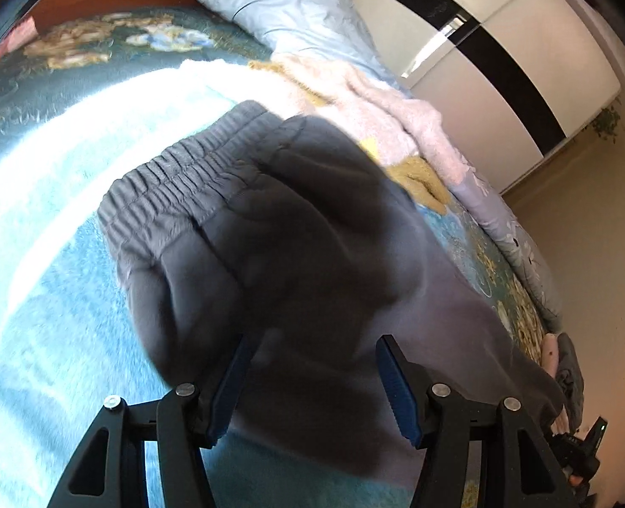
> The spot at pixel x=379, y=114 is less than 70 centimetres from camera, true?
Yes
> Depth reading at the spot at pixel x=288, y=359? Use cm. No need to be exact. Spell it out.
Twelve centimetres
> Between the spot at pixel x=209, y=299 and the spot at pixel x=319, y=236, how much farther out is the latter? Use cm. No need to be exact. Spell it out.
Four centimetres
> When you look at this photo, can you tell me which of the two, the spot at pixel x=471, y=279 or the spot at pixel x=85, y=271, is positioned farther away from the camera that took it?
The spot at pixel x=471, y=279
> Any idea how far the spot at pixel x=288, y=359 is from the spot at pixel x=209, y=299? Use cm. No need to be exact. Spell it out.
Five centimetres
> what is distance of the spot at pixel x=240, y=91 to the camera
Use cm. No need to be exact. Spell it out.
Twenty-five centimetres
